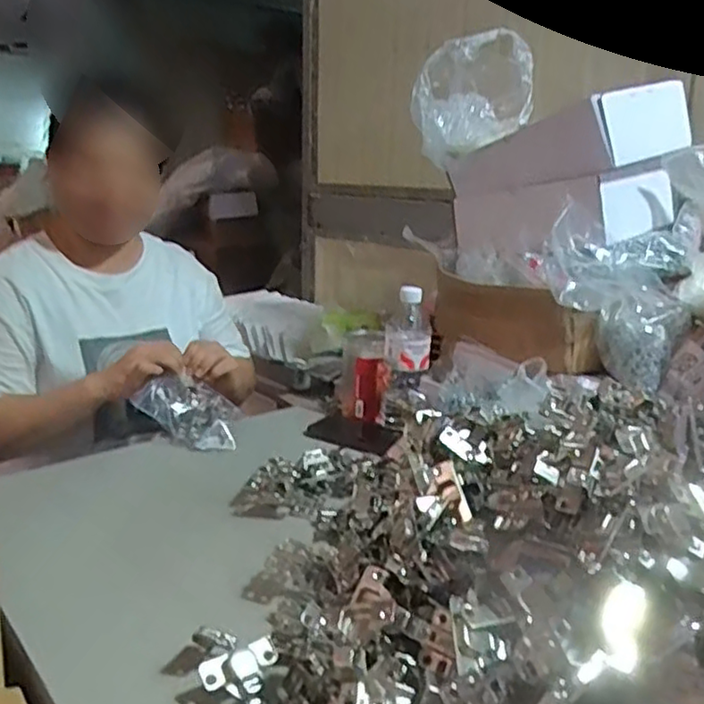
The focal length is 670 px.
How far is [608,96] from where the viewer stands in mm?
882

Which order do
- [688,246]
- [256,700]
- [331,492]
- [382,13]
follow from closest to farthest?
[256,700]
[331,492]
[688,246]
[382,13]

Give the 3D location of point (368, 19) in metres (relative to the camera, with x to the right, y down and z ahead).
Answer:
(0.035, -0.715, 1.440)

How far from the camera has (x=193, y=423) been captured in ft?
3.13

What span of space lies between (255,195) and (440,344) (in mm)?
1653

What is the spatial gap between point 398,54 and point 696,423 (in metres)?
1.08

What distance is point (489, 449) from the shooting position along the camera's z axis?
68.5 centimetres

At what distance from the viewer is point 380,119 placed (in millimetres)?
1482

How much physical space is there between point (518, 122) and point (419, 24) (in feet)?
1.50

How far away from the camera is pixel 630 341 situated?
88.2 cm

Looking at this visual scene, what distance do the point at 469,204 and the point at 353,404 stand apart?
0.36 meters

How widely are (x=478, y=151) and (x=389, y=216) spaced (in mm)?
504

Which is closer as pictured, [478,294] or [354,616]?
[354,616]

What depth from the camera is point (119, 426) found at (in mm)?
1054

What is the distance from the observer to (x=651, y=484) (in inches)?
20.61

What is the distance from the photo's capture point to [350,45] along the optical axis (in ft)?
4.86

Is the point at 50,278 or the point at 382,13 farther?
the point at 382,13

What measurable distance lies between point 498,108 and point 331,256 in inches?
27.29

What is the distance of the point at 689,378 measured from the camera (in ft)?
2.79

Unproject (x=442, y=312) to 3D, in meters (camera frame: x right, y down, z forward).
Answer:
(0.150, -0.066, 1.119)

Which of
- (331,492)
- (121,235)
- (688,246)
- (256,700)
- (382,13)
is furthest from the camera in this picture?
(382,13)

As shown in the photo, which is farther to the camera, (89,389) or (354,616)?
(89,389)

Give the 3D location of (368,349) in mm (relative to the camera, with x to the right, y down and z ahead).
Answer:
(26, -4, 1068)
